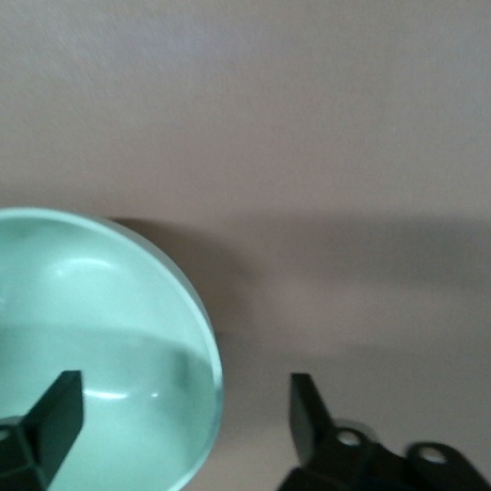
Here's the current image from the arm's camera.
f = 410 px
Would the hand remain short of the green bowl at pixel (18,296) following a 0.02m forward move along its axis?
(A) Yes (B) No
A

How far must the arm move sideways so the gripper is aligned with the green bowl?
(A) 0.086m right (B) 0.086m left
B

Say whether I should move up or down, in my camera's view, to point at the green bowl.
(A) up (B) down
A

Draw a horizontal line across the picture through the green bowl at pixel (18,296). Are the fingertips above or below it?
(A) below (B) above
A

